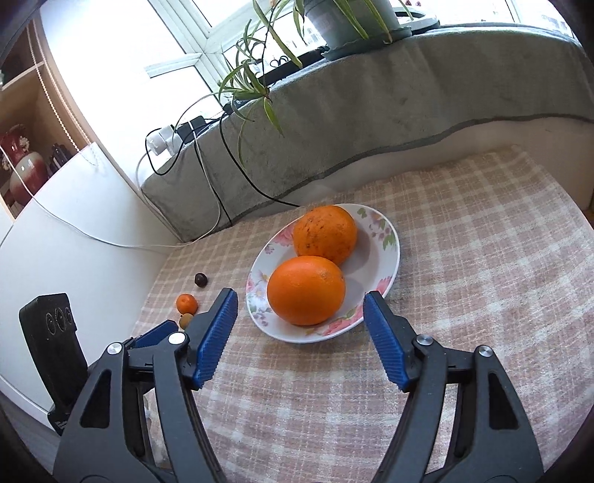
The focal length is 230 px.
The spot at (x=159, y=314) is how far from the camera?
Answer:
The depth is 390 mm.
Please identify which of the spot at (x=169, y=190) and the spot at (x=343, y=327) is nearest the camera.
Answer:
Going with the spot at (x=343, y=327).
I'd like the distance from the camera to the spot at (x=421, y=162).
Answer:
Its depth is about 308 mm.
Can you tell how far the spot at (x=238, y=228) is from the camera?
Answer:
About 453 mm from the camera.
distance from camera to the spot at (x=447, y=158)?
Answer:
The spot at (x=447, y=158) sits about 289 mm away.
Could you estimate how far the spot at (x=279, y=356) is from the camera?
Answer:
The depth is 214 mm.
